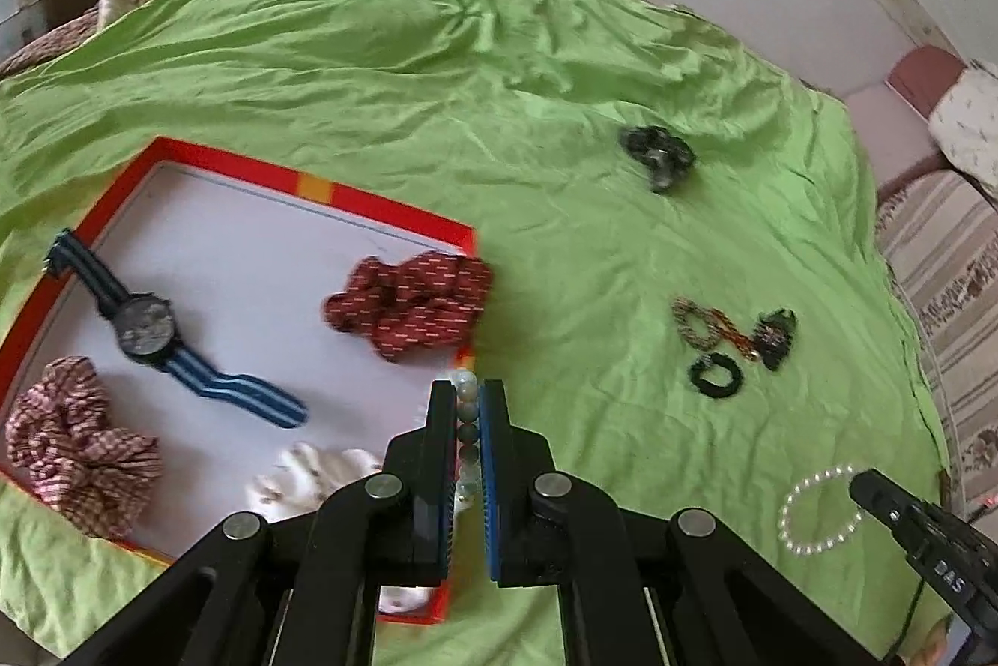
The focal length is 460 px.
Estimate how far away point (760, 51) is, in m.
0.769
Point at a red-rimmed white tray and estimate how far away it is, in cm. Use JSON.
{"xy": [233, 168], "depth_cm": 31.0}
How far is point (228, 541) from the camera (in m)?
0.061
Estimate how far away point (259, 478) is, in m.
0.180
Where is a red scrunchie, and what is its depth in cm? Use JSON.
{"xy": [409, 303], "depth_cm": 27.0}
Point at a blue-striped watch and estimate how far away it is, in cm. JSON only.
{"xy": [147, 325], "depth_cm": 21.1}
